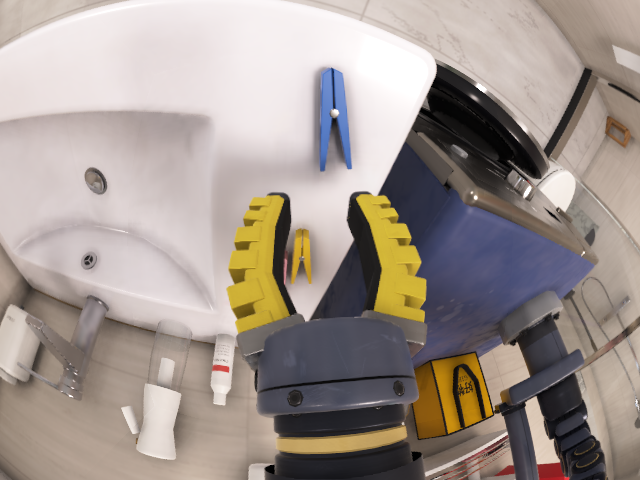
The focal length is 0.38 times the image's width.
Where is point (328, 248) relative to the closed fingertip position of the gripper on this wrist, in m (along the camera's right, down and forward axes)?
(0.007, 0.015, 0.101)

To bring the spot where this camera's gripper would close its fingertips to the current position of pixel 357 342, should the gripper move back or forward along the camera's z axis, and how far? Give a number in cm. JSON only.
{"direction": "back", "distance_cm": 6.6}

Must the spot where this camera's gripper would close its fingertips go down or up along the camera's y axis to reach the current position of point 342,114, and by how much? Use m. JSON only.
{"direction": "up", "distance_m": 0.065}

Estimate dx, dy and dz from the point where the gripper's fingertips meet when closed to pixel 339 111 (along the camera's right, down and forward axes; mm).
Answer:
(11, -66, 5)

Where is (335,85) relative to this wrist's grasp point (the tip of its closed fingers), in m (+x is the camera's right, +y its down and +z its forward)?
(0.008, -0.077, -0.007)

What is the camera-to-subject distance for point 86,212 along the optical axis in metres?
0.281

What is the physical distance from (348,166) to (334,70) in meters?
0.063

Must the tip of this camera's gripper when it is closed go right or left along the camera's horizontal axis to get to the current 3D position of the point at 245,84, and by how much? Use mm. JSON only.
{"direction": "left", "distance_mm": 45}

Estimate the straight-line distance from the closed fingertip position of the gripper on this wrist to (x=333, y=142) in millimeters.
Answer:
65

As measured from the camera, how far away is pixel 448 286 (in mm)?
272

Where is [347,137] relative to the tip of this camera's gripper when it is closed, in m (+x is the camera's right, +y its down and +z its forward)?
(0.016, -0.055, 0.017)

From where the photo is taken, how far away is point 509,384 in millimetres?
694

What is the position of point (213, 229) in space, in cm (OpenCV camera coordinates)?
(-9.2, -0.9, 19.8)

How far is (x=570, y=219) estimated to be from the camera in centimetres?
38.9

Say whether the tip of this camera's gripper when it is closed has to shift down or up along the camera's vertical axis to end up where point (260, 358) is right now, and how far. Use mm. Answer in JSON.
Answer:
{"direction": "down", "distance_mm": 42}

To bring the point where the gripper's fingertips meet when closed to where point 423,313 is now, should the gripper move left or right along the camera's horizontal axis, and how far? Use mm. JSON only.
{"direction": "right", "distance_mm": 35}

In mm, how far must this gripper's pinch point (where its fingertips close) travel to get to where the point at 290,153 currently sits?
64

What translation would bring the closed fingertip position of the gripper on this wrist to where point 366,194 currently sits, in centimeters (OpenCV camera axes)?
(2.4, -1.7, 0.2)
